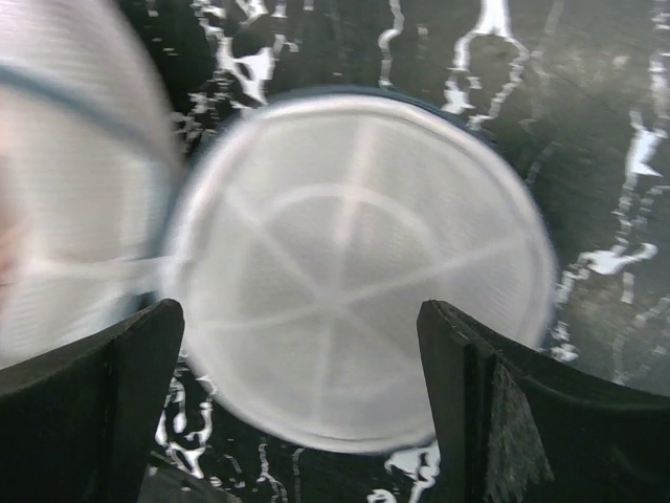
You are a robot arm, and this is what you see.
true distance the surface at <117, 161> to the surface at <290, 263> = 3.2 inches
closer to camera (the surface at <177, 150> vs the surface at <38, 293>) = the surface at <38, 293>
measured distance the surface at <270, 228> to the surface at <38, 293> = 3.8 inches
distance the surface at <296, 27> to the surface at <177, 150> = 3.3 inches
